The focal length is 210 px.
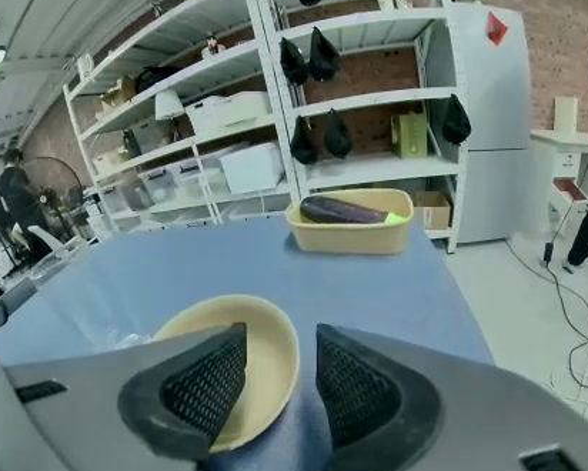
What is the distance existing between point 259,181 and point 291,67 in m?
0.66

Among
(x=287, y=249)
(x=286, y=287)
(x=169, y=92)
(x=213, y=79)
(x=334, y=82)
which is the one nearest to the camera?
(x=286, y=287)

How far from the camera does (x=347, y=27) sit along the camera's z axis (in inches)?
33.26

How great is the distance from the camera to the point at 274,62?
0.94 metres

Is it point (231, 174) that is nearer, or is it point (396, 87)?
point (231, 174)

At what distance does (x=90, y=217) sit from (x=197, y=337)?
3128mm

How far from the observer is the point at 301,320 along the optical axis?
8.07 inches

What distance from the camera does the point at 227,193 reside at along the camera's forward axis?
1.33m

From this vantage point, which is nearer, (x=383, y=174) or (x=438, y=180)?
(x=383, y=174)

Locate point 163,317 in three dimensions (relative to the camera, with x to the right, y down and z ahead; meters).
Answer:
(-0.160, 0.104, 0.233)

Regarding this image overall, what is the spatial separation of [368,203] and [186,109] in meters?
1.48

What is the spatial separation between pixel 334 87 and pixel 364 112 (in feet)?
1.02

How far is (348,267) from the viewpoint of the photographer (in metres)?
0.26

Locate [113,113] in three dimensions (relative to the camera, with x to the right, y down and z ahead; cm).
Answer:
(-137.5, -91.9, 118.0)

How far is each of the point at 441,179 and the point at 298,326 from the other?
1.61 meters

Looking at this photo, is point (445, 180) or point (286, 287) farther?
point (445, 180)

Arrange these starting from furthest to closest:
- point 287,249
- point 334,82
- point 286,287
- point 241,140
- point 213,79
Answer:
point 241,140, point 334,82, point 213,79, point 287,249, point 286,287

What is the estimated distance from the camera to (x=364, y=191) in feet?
1.09

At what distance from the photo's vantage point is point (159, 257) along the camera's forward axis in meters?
0.37

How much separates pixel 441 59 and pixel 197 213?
1997 millimetres

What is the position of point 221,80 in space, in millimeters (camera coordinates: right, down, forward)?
(-561, -1225, 1406)

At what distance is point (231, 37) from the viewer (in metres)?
1.34

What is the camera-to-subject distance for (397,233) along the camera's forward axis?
0.792ft
